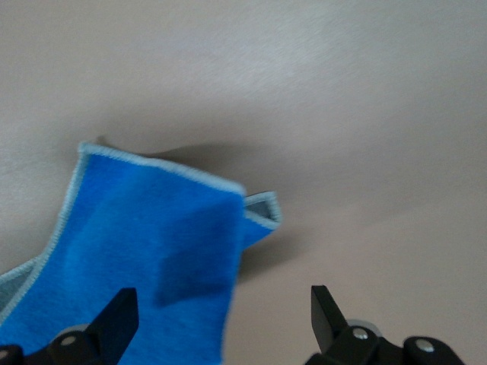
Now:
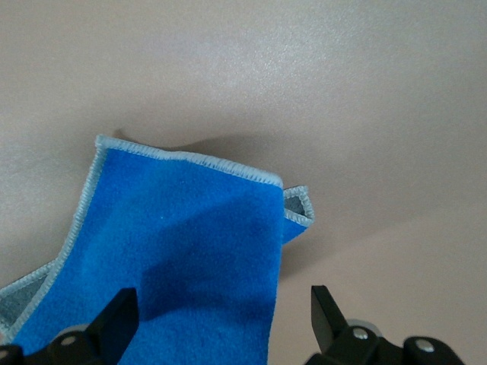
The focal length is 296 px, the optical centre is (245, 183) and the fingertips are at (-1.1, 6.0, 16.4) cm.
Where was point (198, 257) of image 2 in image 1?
[166, 256]
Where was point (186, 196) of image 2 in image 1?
[157, 200]
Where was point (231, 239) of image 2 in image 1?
[196, 240]
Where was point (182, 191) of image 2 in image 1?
[154, 195]
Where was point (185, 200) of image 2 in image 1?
[157, 203]
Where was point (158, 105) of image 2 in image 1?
[141, 111]
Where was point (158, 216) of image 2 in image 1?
[133, 217]
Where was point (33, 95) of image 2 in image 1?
[22, 102]
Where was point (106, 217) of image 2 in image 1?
[88, 217]
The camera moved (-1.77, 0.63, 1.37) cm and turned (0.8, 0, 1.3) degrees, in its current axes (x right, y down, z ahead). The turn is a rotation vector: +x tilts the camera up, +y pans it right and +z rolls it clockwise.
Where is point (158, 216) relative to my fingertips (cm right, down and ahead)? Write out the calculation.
Same point in image 1: (133, 217)
Lens distortion: small
Corrected for the turn = (133, 217) rotated by (-0.8, 0, -1.3) degrees = (134, 224)
Shift in x = 134 - 158 = -24 px
Pixels from centre = 134 - 245 = -111 px
Depth = (focal length * move right - pixels from centre * move ahead) / shift = (296 * (-1.77) - (-111) * 1.37) / (-24) = (-523.92 - (-152.07)) / (-24) = -371.85 / (-24) = 15.5 cm
Right of the camera = (x - centre x) * depth / focal length = (158 - 245) * 15.5 / 296 = -4.6 cm
Down from the camera = (y - centre y) * depth / focal length = (216 - 183) * 15.5 / 296 = 1.7 cm
From the fingertips = (right, down, depth) - fingertips = (-4.6, 1.7, 15.5) - (-1.1, 6.0, 16.4) = (-3.5, -4.3, -0.9) cm
Would closing now pinch that exact spot? no
